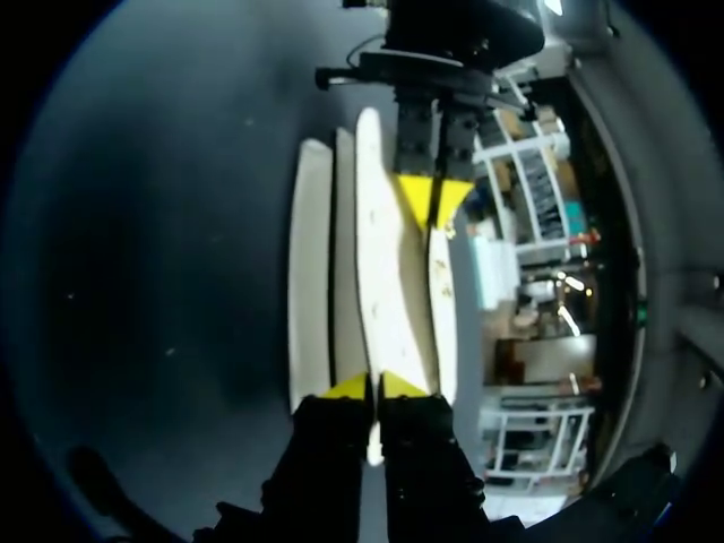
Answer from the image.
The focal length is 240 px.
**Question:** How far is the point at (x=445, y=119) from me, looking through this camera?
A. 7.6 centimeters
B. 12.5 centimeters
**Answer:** B.

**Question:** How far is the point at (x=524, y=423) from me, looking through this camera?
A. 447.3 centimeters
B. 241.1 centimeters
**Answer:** B.

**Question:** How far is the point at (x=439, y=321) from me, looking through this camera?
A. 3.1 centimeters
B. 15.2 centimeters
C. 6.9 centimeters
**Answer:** B.

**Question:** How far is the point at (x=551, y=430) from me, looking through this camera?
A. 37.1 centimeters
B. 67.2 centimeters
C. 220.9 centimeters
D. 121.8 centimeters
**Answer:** C.

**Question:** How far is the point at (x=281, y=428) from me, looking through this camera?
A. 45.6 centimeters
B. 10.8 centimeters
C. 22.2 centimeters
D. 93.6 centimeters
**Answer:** B.

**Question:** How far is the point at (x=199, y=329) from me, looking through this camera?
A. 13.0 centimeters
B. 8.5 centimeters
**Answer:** B.

